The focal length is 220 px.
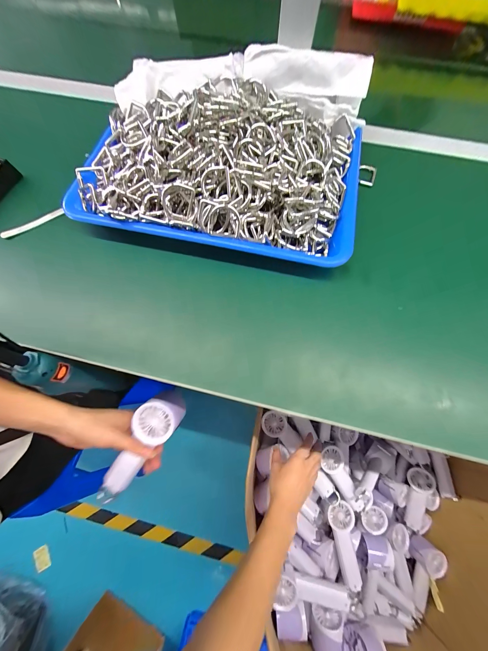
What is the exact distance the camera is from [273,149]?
0.852 feet

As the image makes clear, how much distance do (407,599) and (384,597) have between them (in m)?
0.059

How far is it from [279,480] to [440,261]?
46.3 centimetres

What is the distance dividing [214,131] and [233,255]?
5.23 inches

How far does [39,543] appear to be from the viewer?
810mm

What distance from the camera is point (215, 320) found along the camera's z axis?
1.471ft

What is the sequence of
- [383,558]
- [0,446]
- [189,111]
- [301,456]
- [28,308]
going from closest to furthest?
1. [189,111]
2. [0,446]
3. [28,308]
4. [301,456]
5. [383,558]

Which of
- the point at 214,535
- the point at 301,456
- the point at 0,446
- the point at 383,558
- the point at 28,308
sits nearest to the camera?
the point at 0,446

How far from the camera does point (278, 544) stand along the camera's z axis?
1.049 feet

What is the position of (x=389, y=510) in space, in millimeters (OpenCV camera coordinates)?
(455, 576, 688)

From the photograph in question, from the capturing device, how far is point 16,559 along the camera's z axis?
769 mm

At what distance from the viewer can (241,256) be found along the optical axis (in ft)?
0.856

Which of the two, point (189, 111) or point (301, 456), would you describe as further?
point (301, 456)

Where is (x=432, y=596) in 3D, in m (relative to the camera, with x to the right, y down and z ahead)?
(0.512, 0.736, 0.598)

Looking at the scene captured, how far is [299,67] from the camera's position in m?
0.263

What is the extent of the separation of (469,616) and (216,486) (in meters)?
0.725

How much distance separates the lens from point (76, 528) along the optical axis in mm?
865

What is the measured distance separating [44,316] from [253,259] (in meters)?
0.382

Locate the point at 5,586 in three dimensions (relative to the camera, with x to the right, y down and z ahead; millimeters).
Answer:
(-791, 865, 731)

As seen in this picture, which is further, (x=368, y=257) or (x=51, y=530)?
(x=51, y=530)

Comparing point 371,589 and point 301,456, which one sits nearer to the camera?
point 301,456

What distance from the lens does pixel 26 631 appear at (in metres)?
0.689

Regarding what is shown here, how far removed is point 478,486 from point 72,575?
134.5 centimetres
